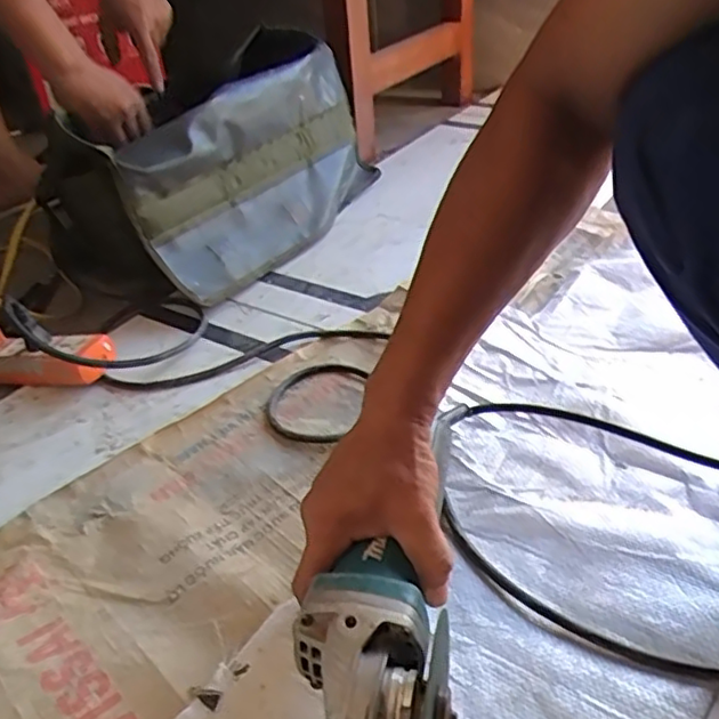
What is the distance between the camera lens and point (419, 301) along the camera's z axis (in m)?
0.464

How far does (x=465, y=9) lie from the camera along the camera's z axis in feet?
4.908

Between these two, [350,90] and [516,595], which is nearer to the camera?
[516,595]

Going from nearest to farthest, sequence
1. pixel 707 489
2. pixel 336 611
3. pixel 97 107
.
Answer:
1. pixel 336 611
2. pixel 707 489
3. pixel 97 107

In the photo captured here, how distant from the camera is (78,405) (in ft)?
2.475

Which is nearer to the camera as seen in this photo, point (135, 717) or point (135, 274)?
point (135, 717)

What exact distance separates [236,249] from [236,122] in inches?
7.12

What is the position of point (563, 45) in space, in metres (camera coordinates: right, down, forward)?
(0.115, -0.178, 0.397)

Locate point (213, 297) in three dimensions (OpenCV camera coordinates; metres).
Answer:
(-0.186, -0.079, 0.894)

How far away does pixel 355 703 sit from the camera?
0.346 metres

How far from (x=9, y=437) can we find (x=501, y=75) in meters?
1.341

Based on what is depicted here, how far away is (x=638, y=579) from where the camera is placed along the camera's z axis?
525mm

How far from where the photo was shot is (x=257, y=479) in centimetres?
64.4

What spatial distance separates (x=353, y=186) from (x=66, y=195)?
0.462 m

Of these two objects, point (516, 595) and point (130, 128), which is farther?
point (130, 128)

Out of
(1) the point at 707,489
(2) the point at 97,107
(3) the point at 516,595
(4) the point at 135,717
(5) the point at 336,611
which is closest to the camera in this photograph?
(5) the point at 336,611

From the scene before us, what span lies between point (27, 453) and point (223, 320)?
28.0cm

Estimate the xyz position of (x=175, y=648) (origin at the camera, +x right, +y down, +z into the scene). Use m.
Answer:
(-0.134, 0.210, 0.510)

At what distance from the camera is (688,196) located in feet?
1.123

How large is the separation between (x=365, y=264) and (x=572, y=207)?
57.2cm

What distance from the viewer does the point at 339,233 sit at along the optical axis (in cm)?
106.9

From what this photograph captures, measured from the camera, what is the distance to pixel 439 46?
148.5 centimetres

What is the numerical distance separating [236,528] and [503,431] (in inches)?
10.44
